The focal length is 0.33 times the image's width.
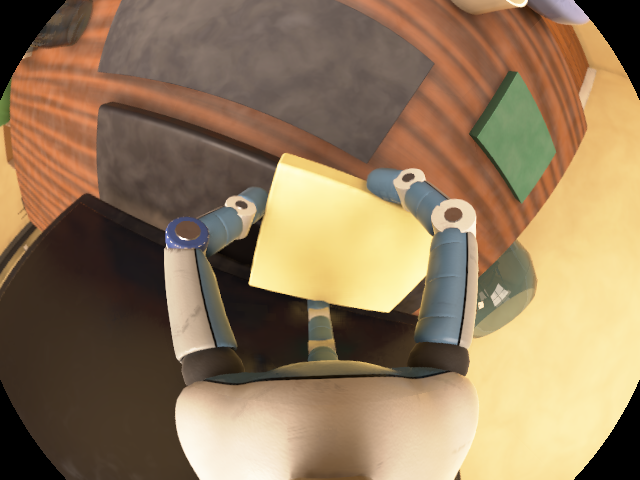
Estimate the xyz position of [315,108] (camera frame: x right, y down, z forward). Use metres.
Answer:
(-0.006, -0.162, 0.224)

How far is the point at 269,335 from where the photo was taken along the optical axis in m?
0.223

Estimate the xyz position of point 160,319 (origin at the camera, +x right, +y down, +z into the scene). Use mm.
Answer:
(-167, 83, 165)

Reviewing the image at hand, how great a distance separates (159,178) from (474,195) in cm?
54.0

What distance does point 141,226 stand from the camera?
0.225 metres

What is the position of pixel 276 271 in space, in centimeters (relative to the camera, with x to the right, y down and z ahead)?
(-3.0, 2.2, 14.4)

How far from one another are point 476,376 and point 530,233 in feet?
3.613

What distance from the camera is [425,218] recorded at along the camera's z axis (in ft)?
0.252

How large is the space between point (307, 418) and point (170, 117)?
35.1 cm

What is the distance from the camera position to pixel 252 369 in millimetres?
183

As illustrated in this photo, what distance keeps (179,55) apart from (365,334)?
483 mm

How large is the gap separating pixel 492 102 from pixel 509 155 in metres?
0.098

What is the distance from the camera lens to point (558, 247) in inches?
28.96

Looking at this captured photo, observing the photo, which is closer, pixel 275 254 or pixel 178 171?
pixel 275 254

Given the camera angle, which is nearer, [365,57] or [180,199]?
[365,57]

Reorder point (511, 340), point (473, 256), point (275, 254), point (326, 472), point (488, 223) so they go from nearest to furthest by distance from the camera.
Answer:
point (326, 472) < point (473, 256) < point (275, 254) < point (488, 223) < point (511, 340)

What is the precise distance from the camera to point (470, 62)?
173mm

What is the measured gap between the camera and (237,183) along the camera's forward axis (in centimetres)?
26.1

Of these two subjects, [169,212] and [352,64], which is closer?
[352,64]

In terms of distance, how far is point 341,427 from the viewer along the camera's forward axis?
20mm

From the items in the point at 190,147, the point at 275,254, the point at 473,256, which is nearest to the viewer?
the point at 473,256

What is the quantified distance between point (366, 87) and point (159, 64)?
0.288 metres

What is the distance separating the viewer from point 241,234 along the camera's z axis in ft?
0.333
